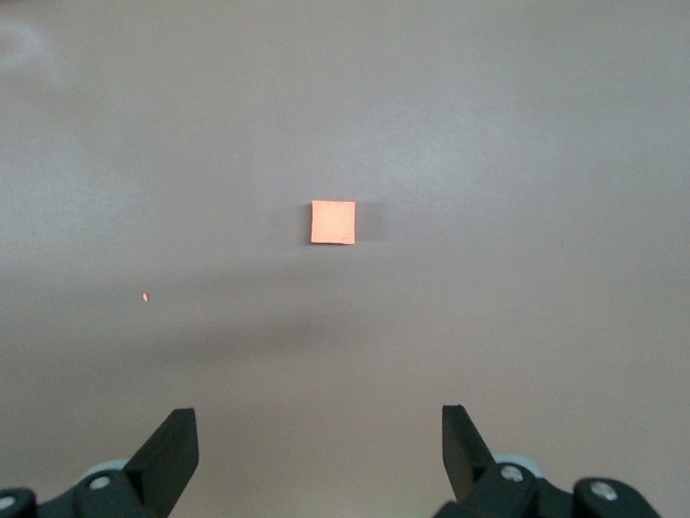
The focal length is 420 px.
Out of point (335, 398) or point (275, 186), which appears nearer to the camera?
point (275, 186)

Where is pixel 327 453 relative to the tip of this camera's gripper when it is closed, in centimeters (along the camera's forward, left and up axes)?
(53.7, 2.4, -26.6)

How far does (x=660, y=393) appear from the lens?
0.68 m

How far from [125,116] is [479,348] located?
0.66 meters

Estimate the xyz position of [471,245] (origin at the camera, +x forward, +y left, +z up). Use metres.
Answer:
(0.653, -0.194, 0.024)

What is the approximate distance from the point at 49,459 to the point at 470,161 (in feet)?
2.81

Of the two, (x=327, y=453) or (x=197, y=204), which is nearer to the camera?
(x=197, y=204)

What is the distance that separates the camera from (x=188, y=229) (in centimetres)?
65.3

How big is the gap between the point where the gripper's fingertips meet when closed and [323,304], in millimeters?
505

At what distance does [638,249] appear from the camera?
0.65 metres

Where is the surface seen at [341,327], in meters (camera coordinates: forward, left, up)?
(0.672, 0.011, -0.107)

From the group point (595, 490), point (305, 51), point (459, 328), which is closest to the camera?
point (595, 490)

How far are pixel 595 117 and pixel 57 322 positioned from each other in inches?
35.71

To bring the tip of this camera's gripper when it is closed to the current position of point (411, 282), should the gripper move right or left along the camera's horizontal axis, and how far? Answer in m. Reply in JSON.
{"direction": "right", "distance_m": 0.111}

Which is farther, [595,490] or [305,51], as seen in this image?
[305,51]

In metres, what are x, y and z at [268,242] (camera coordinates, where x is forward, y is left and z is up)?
(0.655, 0.123, 0.029)

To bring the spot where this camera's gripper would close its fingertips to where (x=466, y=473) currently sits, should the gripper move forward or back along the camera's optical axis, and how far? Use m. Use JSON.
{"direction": "back", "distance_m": 0.043}

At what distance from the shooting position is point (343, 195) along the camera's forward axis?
25.38 inches

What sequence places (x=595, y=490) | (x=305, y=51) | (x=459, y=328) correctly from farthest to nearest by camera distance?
1. (x=459, y=328)
2. (x=305, y=51)
3. (x=595, y=490)

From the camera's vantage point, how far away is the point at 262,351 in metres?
0.68

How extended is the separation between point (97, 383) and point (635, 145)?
3.076 feet

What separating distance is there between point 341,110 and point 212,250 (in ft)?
0.96

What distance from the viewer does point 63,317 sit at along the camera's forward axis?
2.211 feet

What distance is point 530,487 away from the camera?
0.10 meters

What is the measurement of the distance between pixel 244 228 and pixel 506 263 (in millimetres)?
415

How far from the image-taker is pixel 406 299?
0.67m

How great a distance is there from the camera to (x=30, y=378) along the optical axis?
2.256 ft
